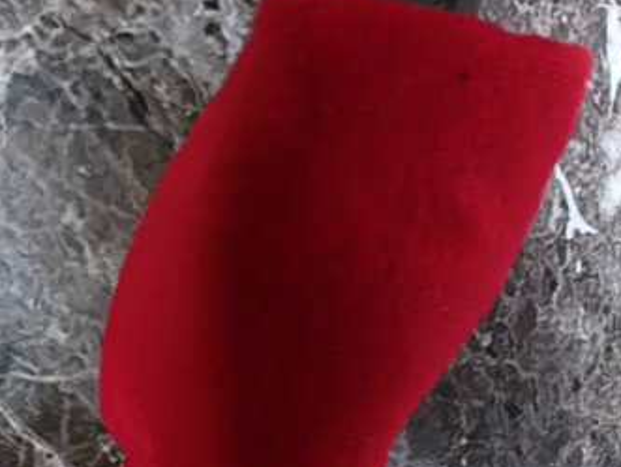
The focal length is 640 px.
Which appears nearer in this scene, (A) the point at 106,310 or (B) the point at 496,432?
(A) the point at 106,310

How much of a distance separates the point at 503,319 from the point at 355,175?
0.07 meters

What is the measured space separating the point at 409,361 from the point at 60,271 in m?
0.05

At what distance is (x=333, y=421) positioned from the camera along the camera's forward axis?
67 millimetres

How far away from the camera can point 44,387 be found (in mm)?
92

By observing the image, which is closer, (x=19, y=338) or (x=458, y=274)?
(x=458, y=274)

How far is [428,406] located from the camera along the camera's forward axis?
0.12m

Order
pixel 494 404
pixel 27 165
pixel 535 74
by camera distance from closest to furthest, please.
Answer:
pixel 535 74 < pixel 27 165 < pixel 494 404

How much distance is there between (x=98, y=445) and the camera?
0.315 ft

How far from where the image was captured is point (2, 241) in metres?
0.09

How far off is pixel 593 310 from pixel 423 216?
79mm

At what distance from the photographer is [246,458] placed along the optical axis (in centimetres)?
6.7

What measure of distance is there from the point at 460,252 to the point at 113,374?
2.05 inches

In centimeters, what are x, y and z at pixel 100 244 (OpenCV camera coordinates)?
(-3.1, 0.2, 9.2)

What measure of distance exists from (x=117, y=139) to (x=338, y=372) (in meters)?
0.05

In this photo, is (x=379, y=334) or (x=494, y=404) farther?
(x=494, y=404)

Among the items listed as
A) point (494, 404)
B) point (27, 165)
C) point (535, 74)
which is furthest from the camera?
point (494, 404)

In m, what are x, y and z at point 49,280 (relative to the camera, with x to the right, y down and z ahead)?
(-0.039, 0.007, 0.090)

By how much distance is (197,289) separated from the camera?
7.1cm

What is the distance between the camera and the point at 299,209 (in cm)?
6.6

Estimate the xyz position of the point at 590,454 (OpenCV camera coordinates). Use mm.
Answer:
(65, 50, 133)

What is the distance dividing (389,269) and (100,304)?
0.159 ft

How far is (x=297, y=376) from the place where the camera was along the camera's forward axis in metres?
0.07
